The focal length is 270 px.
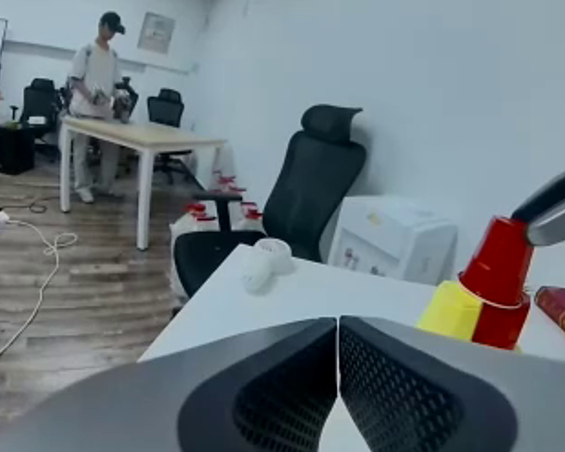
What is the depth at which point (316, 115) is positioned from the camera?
119.1 cm

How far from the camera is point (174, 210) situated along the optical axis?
2.672 meters

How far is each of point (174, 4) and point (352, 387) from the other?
4948 millimetres

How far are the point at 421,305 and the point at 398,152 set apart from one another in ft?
2.420

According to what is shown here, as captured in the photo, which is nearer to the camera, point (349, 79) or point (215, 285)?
point (215, 285)

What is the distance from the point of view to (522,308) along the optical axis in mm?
224

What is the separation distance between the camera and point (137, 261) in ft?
5.900

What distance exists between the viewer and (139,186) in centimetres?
304.4

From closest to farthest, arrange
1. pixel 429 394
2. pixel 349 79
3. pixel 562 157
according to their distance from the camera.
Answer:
pixel 429 394 → pixel 562 157 → pixel 349 79

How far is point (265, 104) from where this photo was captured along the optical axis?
6.442 feet

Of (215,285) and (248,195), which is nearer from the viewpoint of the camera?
(215,285)

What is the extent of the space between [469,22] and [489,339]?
1072 mm

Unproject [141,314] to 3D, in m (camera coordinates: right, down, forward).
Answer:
(-0.725, 0.459, 1.392)

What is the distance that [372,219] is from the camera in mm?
800

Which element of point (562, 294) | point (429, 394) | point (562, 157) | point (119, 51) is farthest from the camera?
point (119, 51)

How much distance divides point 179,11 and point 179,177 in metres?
2.555

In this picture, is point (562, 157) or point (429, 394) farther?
point (562, 157)

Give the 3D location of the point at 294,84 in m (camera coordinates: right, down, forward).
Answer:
(0.052, -0.909, 1.646)

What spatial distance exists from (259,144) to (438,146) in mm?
1417

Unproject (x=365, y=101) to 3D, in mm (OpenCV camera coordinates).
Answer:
(374, -580, 1155)

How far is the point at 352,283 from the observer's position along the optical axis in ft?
1.780

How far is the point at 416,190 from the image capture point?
3.189 feet

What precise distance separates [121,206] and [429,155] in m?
2.578
